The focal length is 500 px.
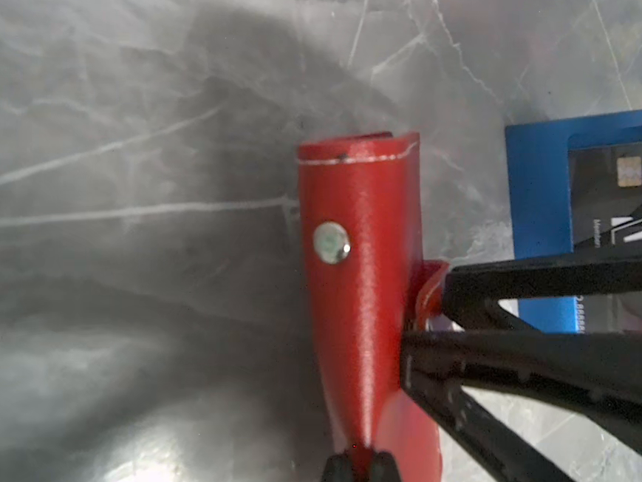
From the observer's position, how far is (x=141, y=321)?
110 mm

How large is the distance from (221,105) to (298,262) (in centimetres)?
4.3

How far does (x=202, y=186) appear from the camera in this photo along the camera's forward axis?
117 mm

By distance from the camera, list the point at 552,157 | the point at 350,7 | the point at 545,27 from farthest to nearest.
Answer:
the point at 545,27 → the point at 552,157 → the point at 350,7

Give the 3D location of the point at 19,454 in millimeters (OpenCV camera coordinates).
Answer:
(-53, 35, 99)

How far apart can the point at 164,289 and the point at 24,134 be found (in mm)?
39

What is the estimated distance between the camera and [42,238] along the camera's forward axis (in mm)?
98

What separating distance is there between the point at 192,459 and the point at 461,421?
61mm

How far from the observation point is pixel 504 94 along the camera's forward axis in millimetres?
197

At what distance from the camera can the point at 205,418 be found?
0.397ft

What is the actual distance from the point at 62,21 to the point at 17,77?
0.01 metres

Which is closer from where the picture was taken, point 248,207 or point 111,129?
point 111,129

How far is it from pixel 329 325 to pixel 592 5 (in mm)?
254

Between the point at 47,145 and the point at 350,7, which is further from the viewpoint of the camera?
the point at 350,7

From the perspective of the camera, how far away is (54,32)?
0.10m

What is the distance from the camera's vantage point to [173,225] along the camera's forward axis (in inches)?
4.45

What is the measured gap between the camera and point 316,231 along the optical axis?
99mm

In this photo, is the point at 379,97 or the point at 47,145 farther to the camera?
the point at 379,97

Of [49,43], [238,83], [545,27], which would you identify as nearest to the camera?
[49,43]

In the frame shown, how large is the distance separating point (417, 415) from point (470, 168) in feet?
0.31

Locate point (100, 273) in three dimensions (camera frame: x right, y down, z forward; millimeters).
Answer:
(-43, 5, 104)

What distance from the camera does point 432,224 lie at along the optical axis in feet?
0.56

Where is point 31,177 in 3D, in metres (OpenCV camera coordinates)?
(-0.052, -0.011, 0.096)
